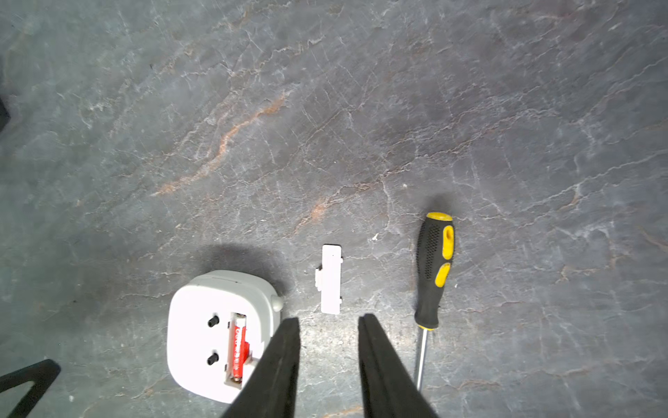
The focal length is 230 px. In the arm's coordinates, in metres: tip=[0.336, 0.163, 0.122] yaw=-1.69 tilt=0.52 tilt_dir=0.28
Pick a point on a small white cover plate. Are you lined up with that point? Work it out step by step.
Small white cover plate: at (331, 278)
Going straight down, the gripper lands at: (357, 266)
Offset right in the picture ~ -0.024 m
Offset up in the picture ~ -0.012 m
Picture right, in the arm's axes = (cos(yaw), sin(yaw)) = (cos(-1.69), sin(-1.69)) = (-0.119, -0.993)
Picture up, in the arm's axes = (-sin(yaw), cos(yaw)) = (0.993, -0.119)
Move = offset right * picture right + offset up * picture up = -0.024 * (-0.119, -0.993) + (-0.012) * (0.993, -0.119) = (-0.009, 0.025) m
New position = tip + move = (0.336, 0.163) + (-0.009, 0.025) = (0.327, 0.188) m
Length of the move = sqrt((-0.009)**2 + 0.025**2) = 0.027 m
Lined up (within 0.02 m)? 0.027 >= 0.02, so no
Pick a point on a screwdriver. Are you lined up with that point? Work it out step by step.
Screwdriver: at (431, 275)
Going straight down, the gripper lands at: (357, 266)
Offset right in the picture ~ 0.057 m
Offset up in the picture ~ 0.002 m
Picture right, in the arm's axes = (cos(yaw), sin(yaw)) = (cos(-1.69), sin(-1.69)) = (-0.119, -0.993)
Picture up, in the arm's axes = (-sin(yaw), cos(yaw)) = (0.993, -0.119)
Move = offset right * picture right + offset up * picture up = 0.057 * (-0.119, -0.993) + 0.002 * (0.993, -0.119) = (-0.005, -0.057) m
New position = tip + move = (0.336, 0.163) + (-0.005, -0.057) = (0.331, 0.106) m
Length of the move = sqrt((-0.005)**2 + (-0.057)**2) = 0.057 m
Lined up (within 0.02 m)? 0.057 >= 0.02, so no
